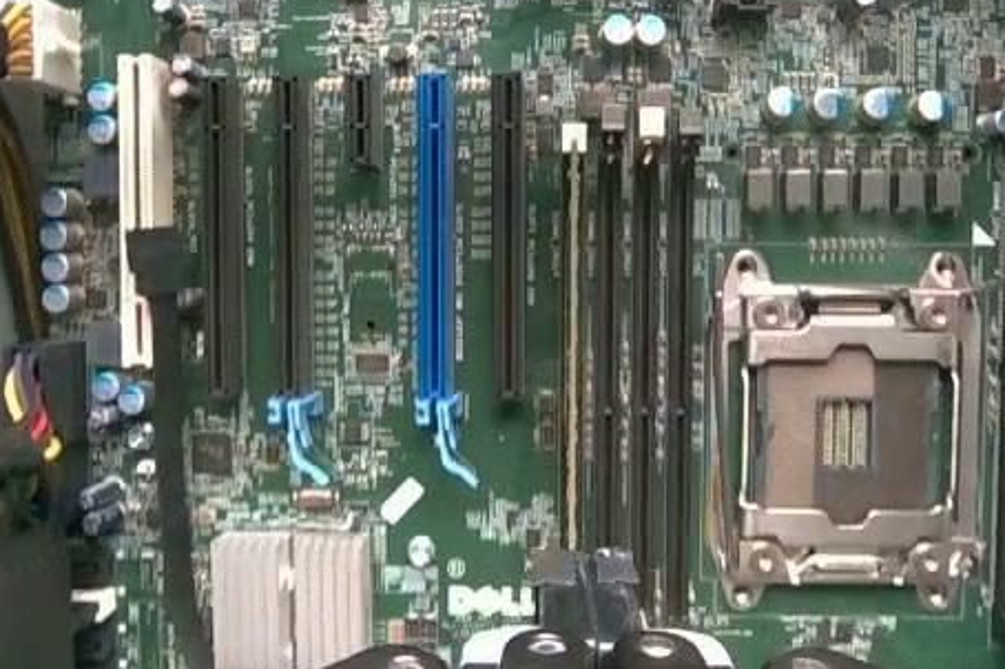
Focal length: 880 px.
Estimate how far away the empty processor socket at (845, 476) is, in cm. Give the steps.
Physical size ~ 8.5 cm
Endpoints: (844, 582), (847, 283)
Apparent size = sqrt((847 - 844)**2 + (582 - 283)**2) = 299 px
Depth = focal length * physical size / apparent size = 880 * 8.5 / 299 = 25.0 cm
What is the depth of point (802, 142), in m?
0.247
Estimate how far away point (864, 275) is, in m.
0.249
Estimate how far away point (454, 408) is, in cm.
24.6
